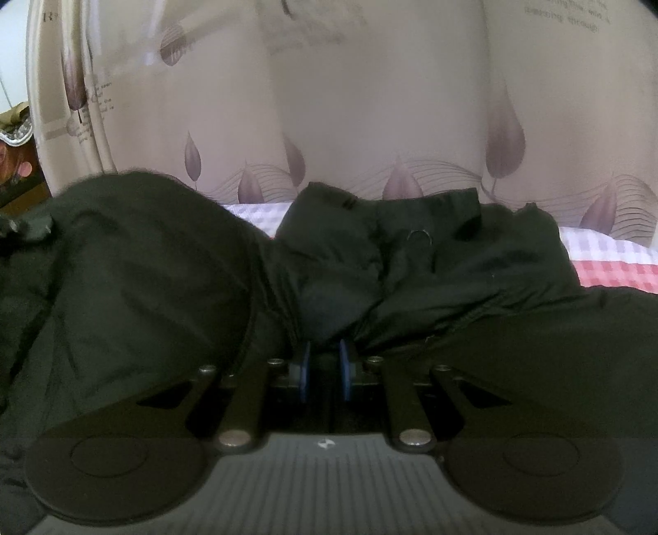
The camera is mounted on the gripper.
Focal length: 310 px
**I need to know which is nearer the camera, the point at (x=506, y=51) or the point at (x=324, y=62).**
point at (x=506, y=51)

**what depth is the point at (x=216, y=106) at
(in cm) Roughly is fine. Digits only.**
34

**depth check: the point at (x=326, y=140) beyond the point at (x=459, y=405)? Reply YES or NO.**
YES

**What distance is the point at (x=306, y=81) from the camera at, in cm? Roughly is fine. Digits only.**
27

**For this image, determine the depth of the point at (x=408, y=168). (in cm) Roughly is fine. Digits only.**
30

